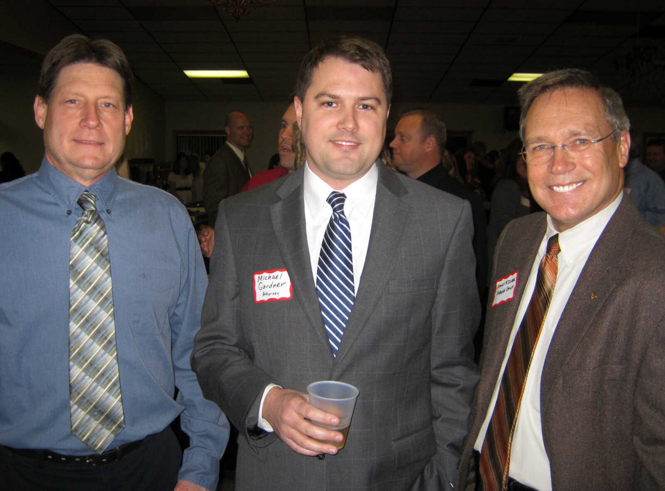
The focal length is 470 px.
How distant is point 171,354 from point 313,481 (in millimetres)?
609

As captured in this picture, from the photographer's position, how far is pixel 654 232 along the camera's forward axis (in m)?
1.25

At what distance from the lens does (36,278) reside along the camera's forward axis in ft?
4.21

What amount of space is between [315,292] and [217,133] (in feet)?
38.7

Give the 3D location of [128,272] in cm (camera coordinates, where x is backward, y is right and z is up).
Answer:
(-138, -61, -8)

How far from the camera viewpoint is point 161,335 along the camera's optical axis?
4.66 ft

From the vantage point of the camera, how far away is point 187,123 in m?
12.2

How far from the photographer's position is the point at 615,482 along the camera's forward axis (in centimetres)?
115

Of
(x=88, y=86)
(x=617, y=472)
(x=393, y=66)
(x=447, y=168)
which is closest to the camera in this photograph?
(x=617, y=472)

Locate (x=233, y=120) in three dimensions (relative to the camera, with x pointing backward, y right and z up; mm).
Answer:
(-4676, -1000, 1257)

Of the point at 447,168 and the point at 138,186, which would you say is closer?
the point at 138,186

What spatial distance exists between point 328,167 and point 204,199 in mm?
3224

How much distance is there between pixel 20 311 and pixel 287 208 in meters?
0.78

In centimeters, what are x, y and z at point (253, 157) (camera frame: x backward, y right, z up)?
(-1247, -211, 237)

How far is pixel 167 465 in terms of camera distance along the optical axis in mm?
1414

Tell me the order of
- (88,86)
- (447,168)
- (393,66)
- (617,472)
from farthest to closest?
(393,66), (447,168), (88,86), (617,472)

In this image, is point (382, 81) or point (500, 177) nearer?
point (382, 81)

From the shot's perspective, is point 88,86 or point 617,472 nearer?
point 617,472

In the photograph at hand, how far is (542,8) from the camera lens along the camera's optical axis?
5973 millimetres

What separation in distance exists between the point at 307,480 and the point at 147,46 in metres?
8.02

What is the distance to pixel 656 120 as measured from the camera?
38.3 feet

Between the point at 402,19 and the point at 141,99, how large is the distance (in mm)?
6355

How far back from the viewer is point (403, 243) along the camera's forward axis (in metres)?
1.32
